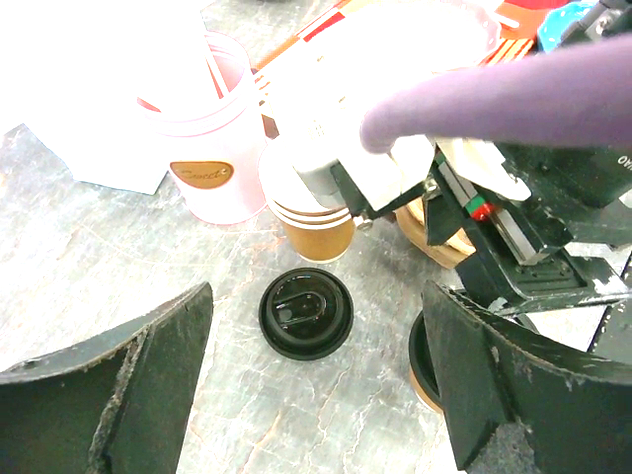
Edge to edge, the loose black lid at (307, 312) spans 8.8 centimeters.
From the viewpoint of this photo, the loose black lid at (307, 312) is 35.3 centimeters away.
